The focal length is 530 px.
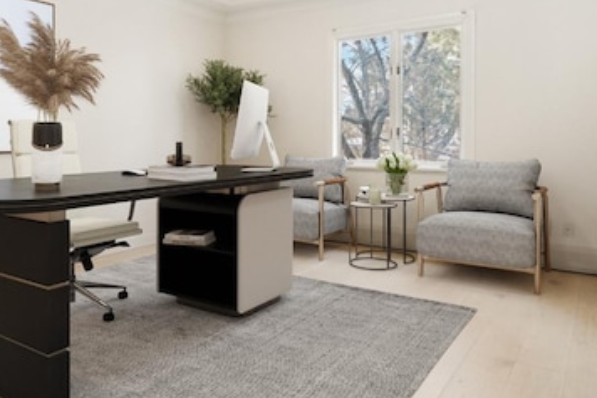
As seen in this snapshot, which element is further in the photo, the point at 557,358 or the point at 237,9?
the point at 237,9

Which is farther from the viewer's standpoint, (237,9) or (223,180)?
(237,9)

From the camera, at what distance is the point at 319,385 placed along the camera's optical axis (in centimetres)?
238

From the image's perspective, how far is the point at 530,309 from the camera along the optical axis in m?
3.63

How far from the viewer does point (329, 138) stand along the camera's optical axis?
567 cm

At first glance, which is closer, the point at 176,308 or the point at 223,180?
the point at 223,180

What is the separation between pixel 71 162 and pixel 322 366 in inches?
78.0

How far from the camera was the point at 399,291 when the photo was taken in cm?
390

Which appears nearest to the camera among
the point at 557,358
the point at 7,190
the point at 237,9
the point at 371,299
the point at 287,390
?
the point at 7,190

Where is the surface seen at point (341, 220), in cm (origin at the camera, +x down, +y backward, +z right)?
(19, -511, 37)

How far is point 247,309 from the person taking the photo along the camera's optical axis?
10.2 feet

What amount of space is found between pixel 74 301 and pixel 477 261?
2775 millimetres

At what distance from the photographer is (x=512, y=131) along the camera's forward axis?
15.9 feet

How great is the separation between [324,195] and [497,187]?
1.46 meters

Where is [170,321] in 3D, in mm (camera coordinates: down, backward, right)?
(693, -3026, -742)

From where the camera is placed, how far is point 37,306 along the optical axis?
5.77ft

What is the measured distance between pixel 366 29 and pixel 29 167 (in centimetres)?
367

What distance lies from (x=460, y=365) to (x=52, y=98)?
2184 millimetres

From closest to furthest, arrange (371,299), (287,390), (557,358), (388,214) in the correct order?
(287,390), (557,358), (371,299), (388,214)

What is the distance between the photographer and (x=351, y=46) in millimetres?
5540

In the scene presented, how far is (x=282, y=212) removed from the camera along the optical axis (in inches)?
131

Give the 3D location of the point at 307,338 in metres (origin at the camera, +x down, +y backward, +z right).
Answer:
(0.71, -2.89, 0.03)

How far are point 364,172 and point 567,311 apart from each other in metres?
2.25
